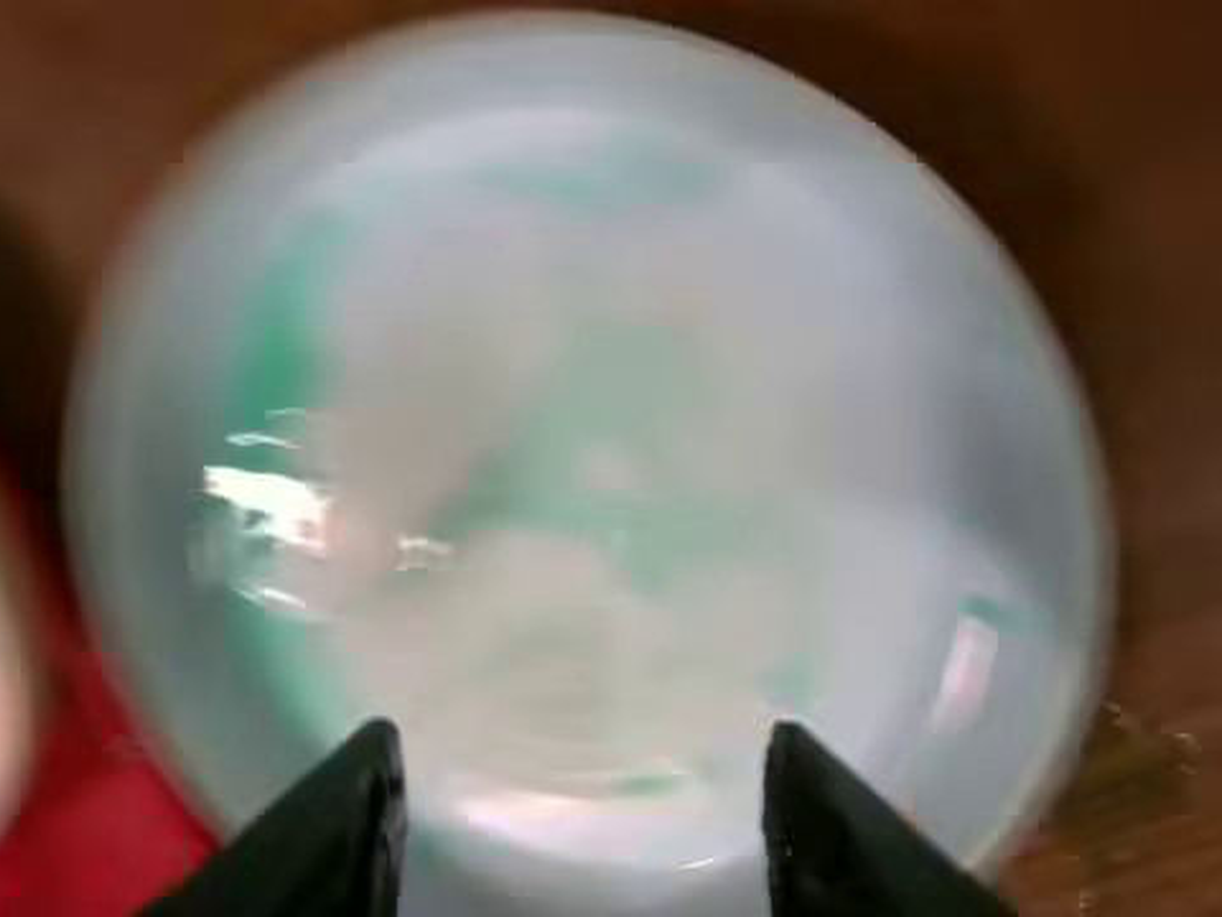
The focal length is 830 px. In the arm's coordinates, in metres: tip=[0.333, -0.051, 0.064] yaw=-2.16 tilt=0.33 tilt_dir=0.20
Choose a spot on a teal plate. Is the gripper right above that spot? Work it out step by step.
Teal plate: pixel (591, 434)
Going straight down, the gripper lands at: (667, 569)
Offset right in the image ~ -0.015 m
Offset up in the image ~ 0.026 m
Image right, in the arm's axes = (cos(yaw), sin(yaw)) = (cos(-2.16), sin(-2.16)) = (-0.556, -0.831)
Image up, in the arm's axes = (-sin(yaw), cos(yaw)) = (0.831, -0.556)
Move = offset right * image right + offset up * image up = -0.015 * (-0.556, -0.831) + 0.026 * (0.831, -0.556) = (0.030, -0.002) m
Goal = tip + move = (0.333, -0.051) + (0.030, -0.002) = (0.363, -0.053) m
Length of the move = sqrt(0.030**2 + (-0.002)**2) = 0.030 m
Lined up (within 0.02 m)? 0.030 >= 0.02, so no
